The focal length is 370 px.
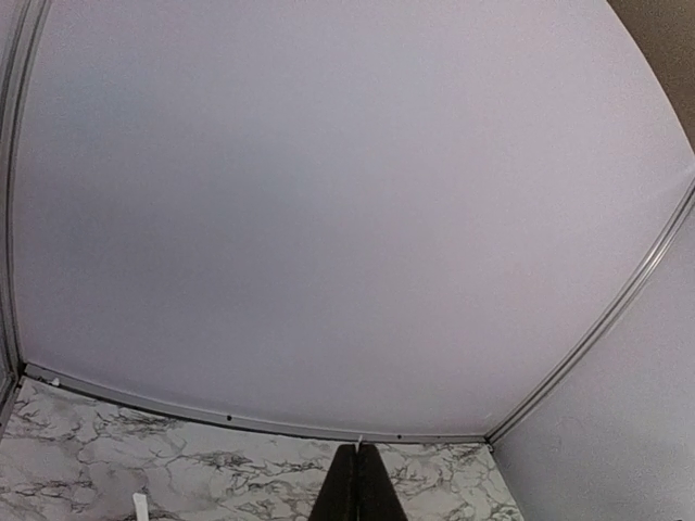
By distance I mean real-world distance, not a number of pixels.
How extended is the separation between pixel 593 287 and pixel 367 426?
0.604m

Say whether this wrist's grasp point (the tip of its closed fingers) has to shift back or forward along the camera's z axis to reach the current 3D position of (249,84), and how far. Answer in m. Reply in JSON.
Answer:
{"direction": "forward", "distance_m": 0.272}

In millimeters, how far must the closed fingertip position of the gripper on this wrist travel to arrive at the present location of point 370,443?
736

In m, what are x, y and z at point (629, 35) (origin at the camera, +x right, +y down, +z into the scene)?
(0.445, -0.375, 0.394)

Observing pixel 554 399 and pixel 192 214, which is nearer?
pixel 192 214

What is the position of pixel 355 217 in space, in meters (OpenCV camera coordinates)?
(0.002, -0.067, 0.488)

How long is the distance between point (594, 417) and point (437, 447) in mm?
414

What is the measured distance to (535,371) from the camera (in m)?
0.842

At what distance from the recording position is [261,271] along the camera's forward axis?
0.500 metres

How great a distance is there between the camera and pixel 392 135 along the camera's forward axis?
436 millimetres

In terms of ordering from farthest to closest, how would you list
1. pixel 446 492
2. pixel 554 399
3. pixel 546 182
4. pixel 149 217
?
pixel 554 399 → pixel 446 492 → pixel 546 182 → pixel 149 217

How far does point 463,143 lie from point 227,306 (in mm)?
406

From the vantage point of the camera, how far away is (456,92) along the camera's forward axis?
417mm

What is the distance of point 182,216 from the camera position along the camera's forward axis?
1.406 feet

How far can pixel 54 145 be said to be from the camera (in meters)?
0.330

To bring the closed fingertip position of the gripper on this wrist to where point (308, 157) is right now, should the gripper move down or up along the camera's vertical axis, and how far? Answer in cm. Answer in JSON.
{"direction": "up", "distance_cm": 18.6}

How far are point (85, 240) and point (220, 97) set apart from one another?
26.8cm

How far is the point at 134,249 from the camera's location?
43.2cm

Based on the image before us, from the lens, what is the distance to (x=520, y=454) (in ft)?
2.888

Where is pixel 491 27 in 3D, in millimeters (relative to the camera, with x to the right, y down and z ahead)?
(172, -301, 372)

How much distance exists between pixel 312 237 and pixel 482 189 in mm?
255

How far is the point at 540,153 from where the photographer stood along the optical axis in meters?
0.490

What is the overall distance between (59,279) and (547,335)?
96.0 centimetres

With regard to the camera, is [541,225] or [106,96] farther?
[541,225]

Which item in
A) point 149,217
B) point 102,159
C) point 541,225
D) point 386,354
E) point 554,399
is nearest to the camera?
point 102,159

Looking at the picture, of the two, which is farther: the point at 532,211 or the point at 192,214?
the point at 532,211

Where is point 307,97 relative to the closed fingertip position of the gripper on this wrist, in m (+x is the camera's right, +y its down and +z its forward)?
(-0.054, -0.248, 0.295)
